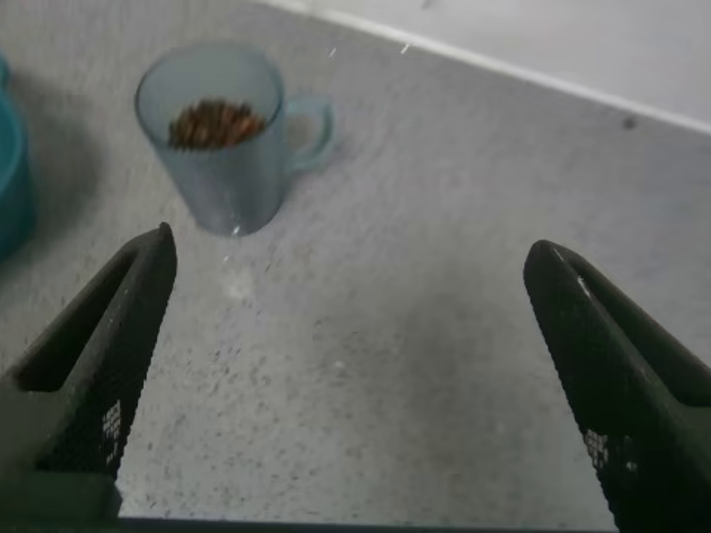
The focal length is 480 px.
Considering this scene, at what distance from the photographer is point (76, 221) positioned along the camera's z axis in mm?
343

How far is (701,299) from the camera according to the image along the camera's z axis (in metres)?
0.366

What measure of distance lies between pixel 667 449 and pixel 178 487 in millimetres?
271

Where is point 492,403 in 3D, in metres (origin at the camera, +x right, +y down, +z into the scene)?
(0.087, 0.088, 0.318)

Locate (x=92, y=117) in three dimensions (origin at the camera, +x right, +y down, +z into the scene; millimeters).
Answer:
(-221, -126, 385)

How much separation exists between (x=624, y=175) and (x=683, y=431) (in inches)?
15.13

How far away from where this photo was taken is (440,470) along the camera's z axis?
29.7 centimetres

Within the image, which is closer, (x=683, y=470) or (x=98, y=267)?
(x=683, y=470)

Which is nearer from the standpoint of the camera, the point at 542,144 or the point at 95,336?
the point at 95,336

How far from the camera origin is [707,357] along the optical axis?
0.347 m

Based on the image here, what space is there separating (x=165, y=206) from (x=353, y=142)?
16.0 cm

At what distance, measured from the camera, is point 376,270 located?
351 millimetres

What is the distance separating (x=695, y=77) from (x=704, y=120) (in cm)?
4.7

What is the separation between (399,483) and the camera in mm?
291

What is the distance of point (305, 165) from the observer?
37.0 centimetres

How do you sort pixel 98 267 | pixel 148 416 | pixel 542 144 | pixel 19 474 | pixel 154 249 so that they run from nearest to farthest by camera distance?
pixel 19 474 → pixel 154 249 → pixel 148 416 → pixel 98 267 → pixel 542 144

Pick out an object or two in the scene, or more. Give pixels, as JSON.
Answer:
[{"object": "cup", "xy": [221, 148]}]

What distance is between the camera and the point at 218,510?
274mm
